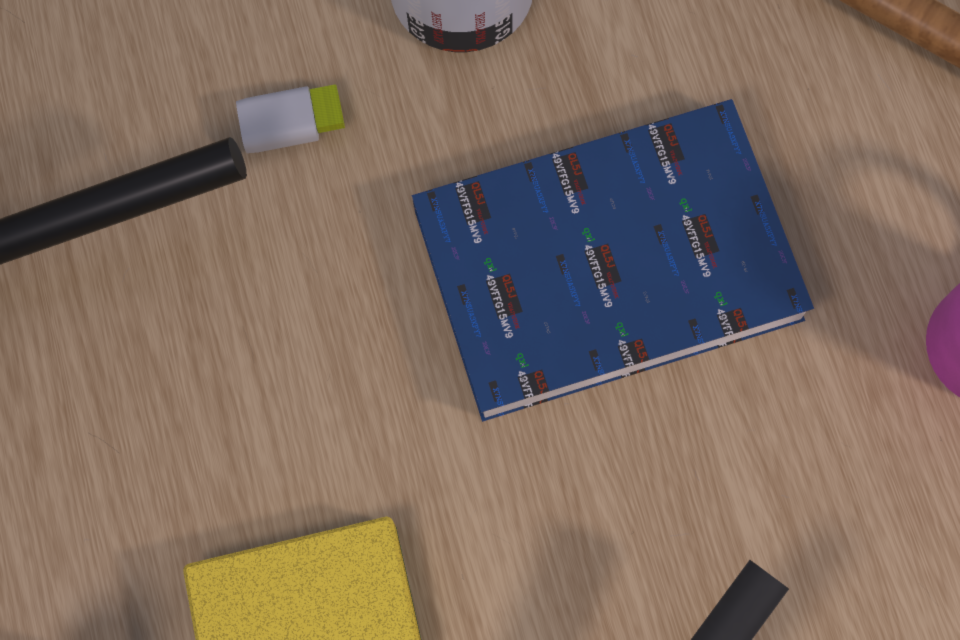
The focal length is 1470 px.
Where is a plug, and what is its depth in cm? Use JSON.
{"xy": [288, 117], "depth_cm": 79.3}
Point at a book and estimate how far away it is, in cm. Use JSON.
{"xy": [610, 259], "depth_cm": 76.1}
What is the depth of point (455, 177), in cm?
80.0
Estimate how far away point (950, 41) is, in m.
0.792
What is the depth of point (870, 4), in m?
0.802
